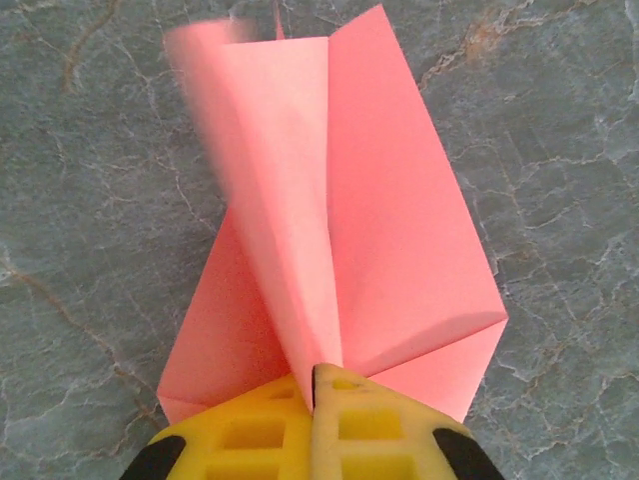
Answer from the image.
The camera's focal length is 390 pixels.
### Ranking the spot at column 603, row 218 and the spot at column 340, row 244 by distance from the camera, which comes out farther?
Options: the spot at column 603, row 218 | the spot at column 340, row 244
the spot at column 603, row 218

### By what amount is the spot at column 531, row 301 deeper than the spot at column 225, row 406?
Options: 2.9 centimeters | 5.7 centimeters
5.7 centimeters

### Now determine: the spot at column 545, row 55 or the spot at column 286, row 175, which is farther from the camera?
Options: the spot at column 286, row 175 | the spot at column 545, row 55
the spot at column 545, row 55

